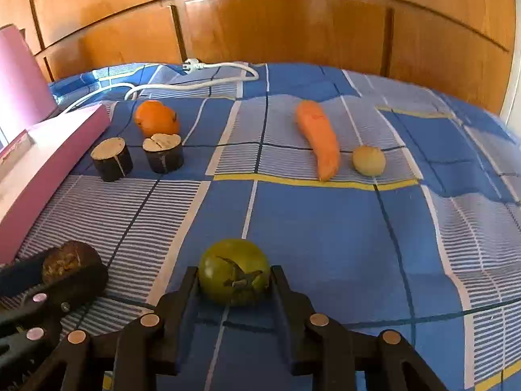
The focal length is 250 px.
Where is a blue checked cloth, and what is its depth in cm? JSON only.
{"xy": [441, 250], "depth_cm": 11.5}
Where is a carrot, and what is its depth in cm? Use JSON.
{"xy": [311, 119], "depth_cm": 20.3}
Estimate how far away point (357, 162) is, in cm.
17.4
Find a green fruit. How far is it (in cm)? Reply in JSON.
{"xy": [233, 270], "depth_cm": 10.1}
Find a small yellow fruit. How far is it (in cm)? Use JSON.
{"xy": [369, 161], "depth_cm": 16.6}
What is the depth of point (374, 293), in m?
0.106
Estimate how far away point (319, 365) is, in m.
0.060
